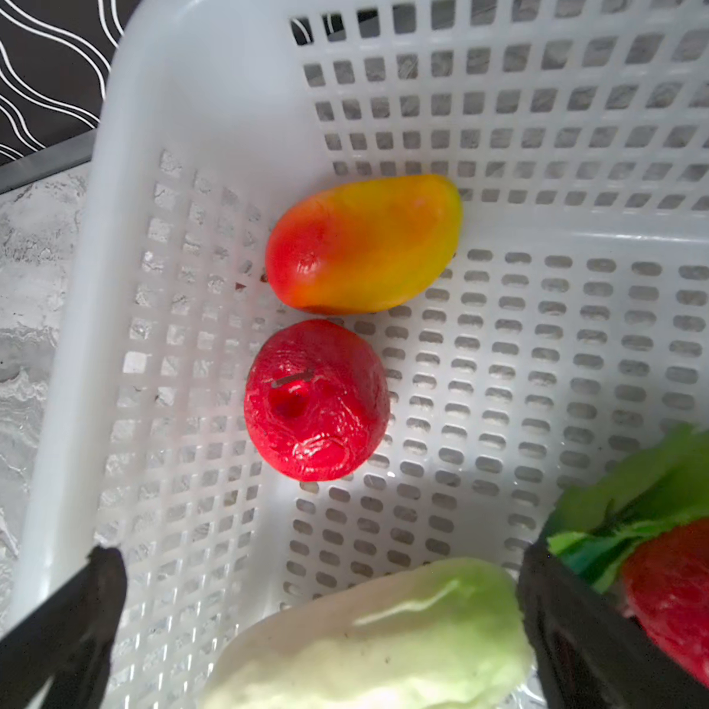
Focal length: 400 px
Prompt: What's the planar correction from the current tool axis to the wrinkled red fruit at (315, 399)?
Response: To aim the arm at the wrinkled red fruit at (315, 399), jog it 0.0 inches left and 0.2 inches up.

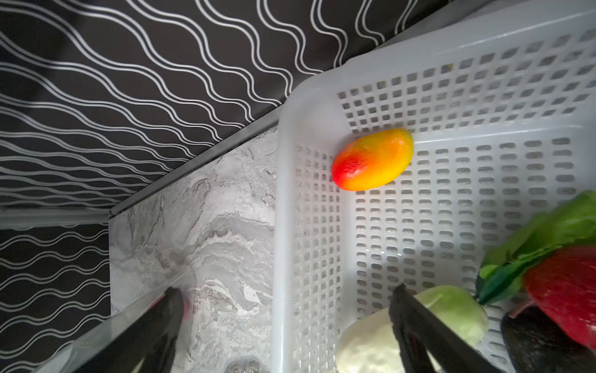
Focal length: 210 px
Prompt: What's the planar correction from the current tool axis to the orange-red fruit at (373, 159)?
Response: To aim the arm at the orange-red fruit at (373, 159), jog it 3.3 inches right and 0.7 inches up.

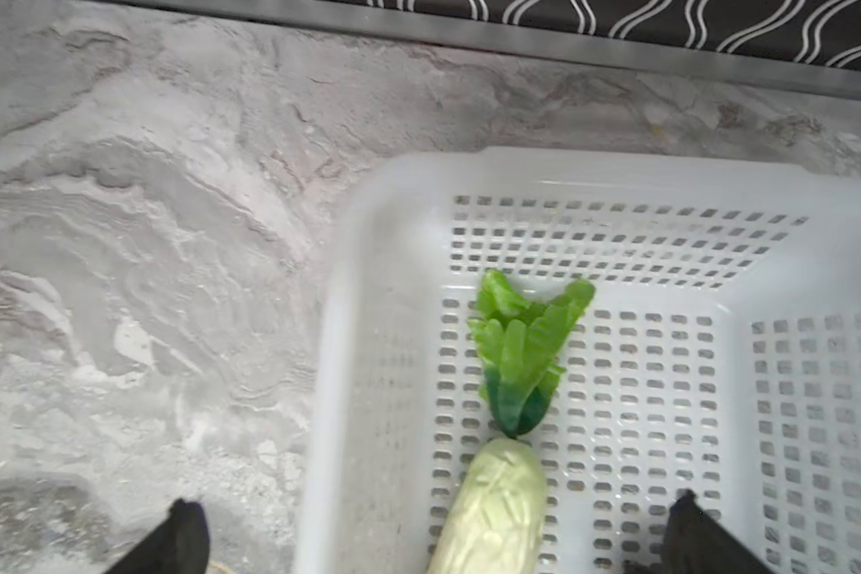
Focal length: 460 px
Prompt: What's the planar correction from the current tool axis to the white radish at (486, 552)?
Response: To aim the arm at the white radish at (486, 552), jog it 1.0 inches right and 5.0 inches down.

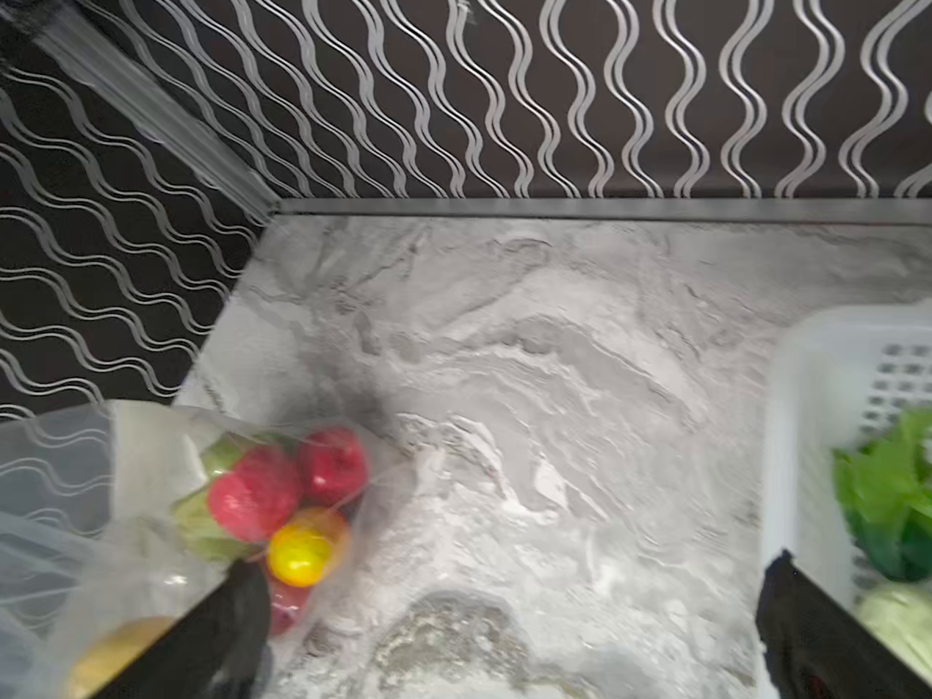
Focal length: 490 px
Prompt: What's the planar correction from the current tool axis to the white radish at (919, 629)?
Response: To aim the arm at the white radish at (919, 629), jog it 7.2 inches right and 5.2 inches down.

